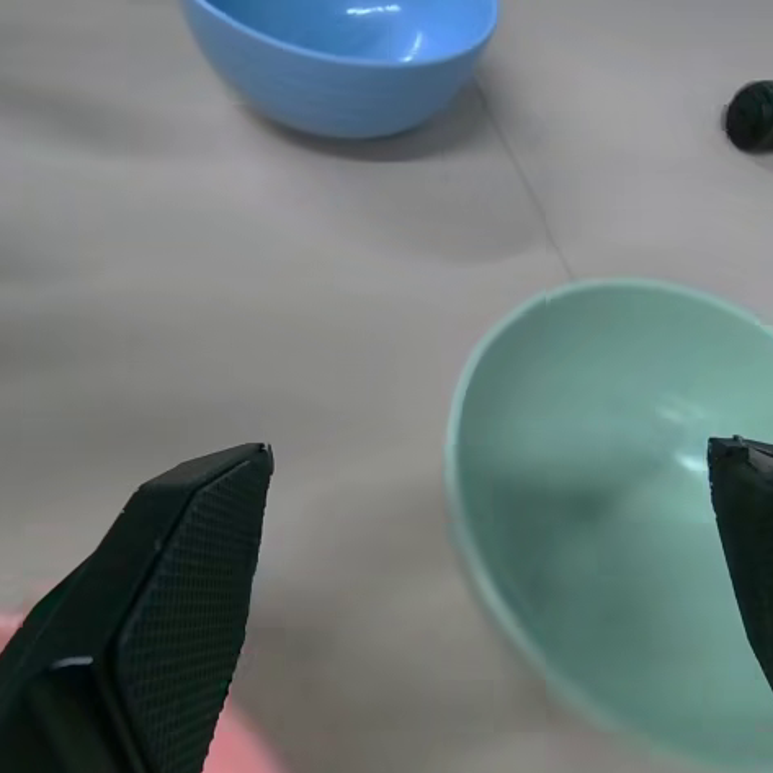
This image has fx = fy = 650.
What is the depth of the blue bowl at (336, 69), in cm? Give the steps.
Physical size ≈ 10.0 cm
Edge pixels: (216, 69), (471, 69)
Size in the image = 471 - 216 = 255 px
Depth = focal length · physical size / size in the image = 650 · 10.0 / 255 = 25.5 cm
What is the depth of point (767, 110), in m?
0.348
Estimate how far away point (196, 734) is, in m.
0.071
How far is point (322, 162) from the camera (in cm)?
28.0
